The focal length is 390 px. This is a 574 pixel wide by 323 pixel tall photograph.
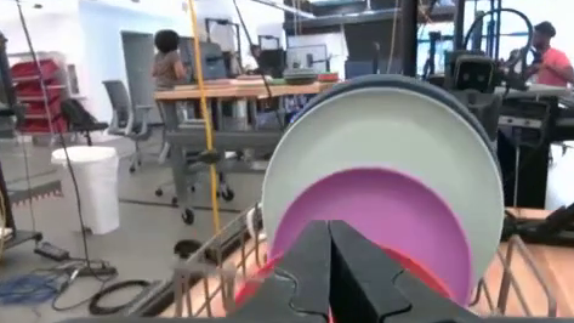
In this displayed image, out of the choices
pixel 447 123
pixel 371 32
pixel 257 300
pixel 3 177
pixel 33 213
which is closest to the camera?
pixel 257 300

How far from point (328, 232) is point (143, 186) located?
4.375 m

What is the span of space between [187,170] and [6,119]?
4.027ft

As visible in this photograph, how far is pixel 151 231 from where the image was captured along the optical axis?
3003 millimetres

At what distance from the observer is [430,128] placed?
0.441 m

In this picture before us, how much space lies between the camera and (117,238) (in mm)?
2894

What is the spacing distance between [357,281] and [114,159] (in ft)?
10.476

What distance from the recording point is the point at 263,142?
2.734 metres

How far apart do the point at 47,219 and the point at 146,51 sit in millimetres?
3175

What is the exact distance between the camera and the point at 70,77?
5.450 meters

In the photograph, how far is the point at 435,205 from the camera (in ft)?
1.292

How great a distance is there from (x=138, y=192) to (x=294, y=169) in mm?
3844

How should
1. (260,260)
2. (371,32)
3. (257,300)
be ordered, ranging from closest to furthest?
(257,300)
(260,260)
(371,32)

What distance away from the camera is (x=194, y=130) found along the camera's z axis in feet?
9.954

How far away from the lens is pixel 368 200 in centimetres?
42.3

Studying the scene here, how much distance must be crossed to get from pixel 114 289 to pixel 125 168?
300.4cm

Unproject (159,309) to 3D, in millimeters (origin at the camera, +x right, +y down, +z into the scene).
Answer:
(-171, 198, 527)

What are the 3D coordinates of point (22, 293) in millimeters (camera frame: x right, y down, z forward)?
(-1481, 738, 2204)

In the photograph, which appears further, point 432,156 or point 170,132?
point 170,132

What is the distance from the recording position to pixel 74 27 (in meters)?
5.450

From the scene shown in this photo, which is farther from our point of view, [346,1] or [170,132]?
[346,1]

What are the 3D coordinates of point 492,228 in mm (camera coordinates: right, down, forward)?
(218, 72, 409)

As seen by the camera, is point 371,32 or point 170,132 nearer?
point 170,132
